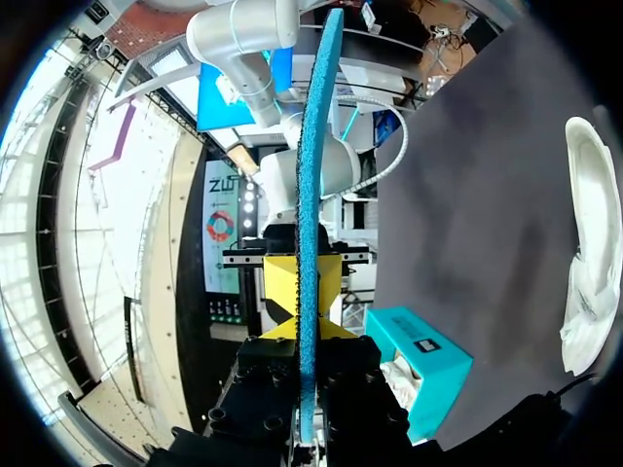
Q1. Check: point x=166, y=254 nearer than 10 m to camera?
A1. yes

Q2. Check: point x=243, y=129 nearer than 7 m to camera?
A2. yes

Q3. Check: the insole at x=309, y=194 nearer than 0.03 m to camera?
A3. no

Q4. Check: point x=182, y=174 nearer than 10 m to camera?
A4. yes

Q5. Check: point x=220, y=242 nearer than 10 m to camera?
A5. yes

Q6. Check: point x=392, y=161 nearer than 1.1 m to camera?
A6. yes

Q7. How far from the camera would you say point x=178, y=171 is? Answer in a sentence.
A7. Point x=178, y=171 sits about 4.68 m away.

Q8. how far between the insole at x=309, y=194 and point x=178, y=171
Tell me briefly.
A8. About 6.15 m apart.

